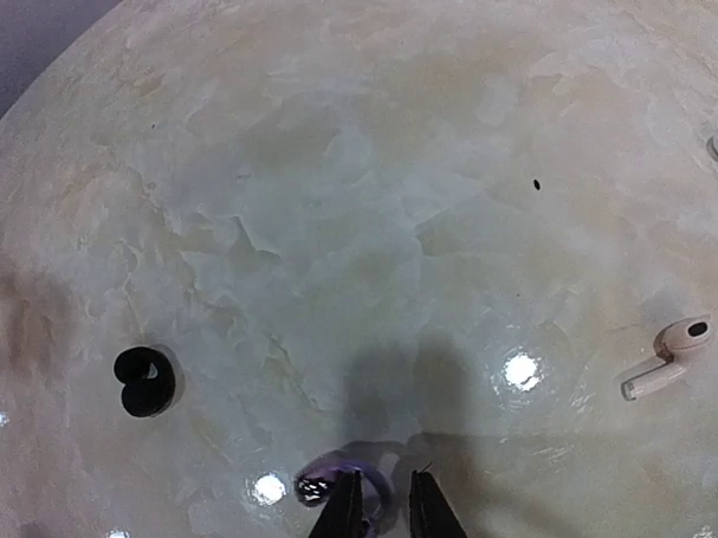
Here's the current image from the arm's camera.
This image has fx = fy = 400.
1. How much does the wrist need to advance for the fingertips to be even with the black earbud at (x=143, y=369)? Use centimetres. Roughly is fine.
roughly 4 cm
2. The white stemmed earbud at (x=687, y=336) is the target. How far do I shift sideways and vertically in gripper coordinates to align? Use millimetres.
right: 83 mm and up: 36 mm
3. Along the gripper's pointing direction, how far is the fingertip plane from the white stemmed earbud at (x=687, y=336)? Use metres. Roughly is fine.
roughly 0.01 m
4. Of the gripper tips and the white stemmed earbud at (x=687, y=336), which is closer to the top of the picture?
the white stemmed earbud at (x=687, y=336)
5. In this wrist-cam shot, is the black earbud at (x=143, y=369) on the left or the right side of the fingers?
left
